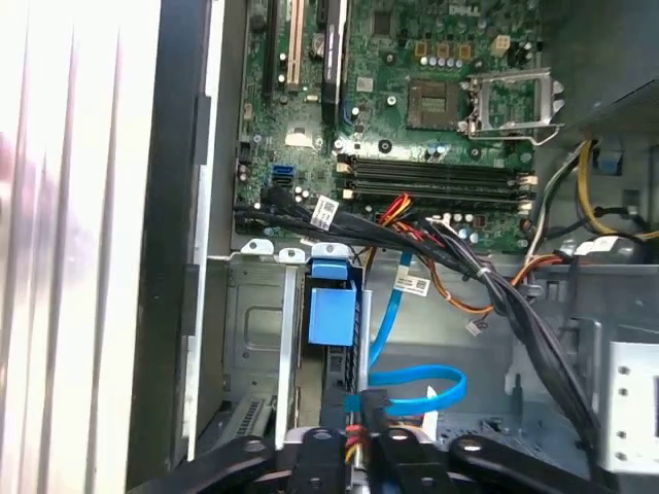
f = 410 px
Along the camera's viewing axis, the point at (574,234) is 35 centimeters out.
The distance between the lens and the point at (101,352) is 35 centimeters.
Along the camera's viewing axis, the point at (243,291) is 34 centimeters out.
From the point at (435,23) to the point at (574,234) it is 21 centimeters.
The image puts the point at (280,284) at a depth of 34 centimeters.
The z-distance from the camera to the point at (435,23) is 34 centimeters.
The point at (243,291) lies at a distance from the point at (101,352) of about 13 centimeters.
